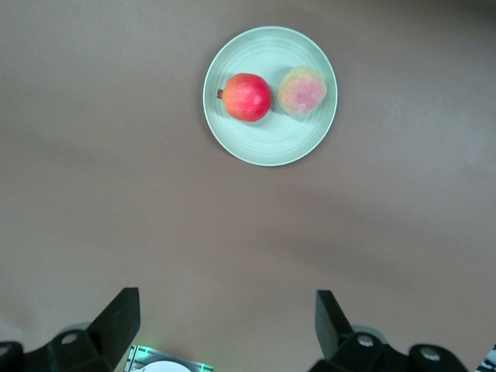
Prompt: How much left-right adjustment before the fingers are lined up with the red fruit located at (x=248, y=96)? Roughly is fine. Write numbers in words.
Response: one centimetre right

Prompt: In the wrist cam view, is the red fruit located at (x=248, y=96) up or down from where the gripper points, and by how much? Roughly is fine. Write numbers in words.
Response: sixteen centimetres up

Prompt: The green plate located at (x=267, y=148): nearer than 73 centimetres to the end effector's fingertips? Return a boolean.
Response: true

Prompt: If the hand keeps moving straight where it points, how far until the fingertips are level with the red fruit located at (x=248, y=96)? Roughly is fine. Write numbers in words.
Response: thirty centimetres

